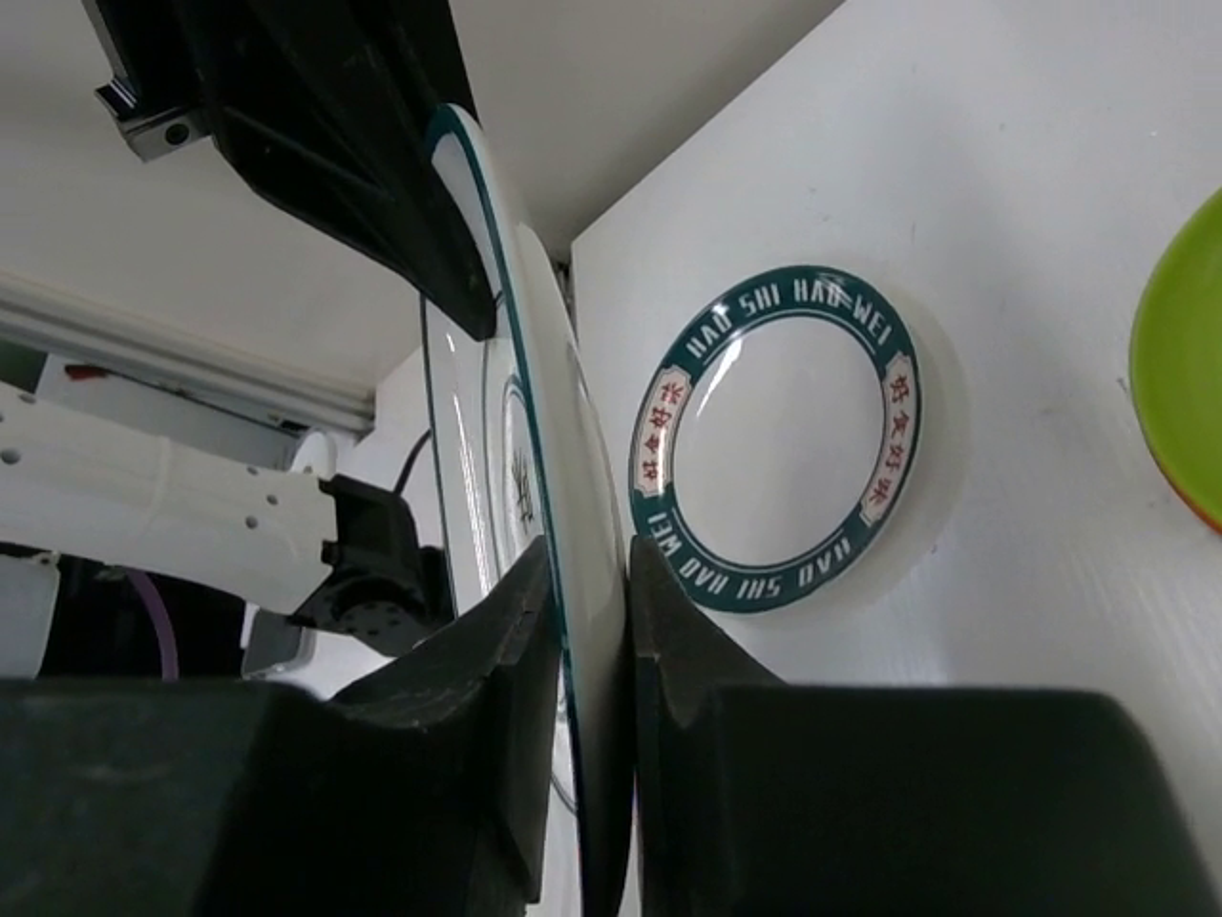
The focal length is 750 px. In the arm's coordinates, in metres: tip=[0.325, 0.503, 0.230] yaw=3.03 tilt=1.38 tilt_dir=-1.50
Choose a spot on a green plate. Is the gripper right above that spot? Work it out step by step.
Green plate: pixel (1177, 329)
Where the gripper would land: (999, 668)
Gap right in the image ≈ 0.088 m
Gap up in the image ≈ 0.098 m
Image right, in the arm's axes = (cos(yaw), sin(yaw)) = (cos(3.03), sin(3.03)) = (-0.994, 0.111)
Image up, in the arm's axes = (-sin(yaw), cos(yaw)) = (-0.111, -0.994)
Move = gap right * image right + gap up * image up = 0.088 * (-0.994, 0.111) + 0.098 * (-0.111, -0.994) = (-0.098, -0.088) m
Target = tip + move = (0.325, 0.503) + (-0.098, -0.088) = (0.227, 0.415) m
Distance to move = sqrt((-0.098)^2 + (-0.088)^2) = 0.132 m
Lined up (within 0.02 m)? 0.132 >= 0.02, so no
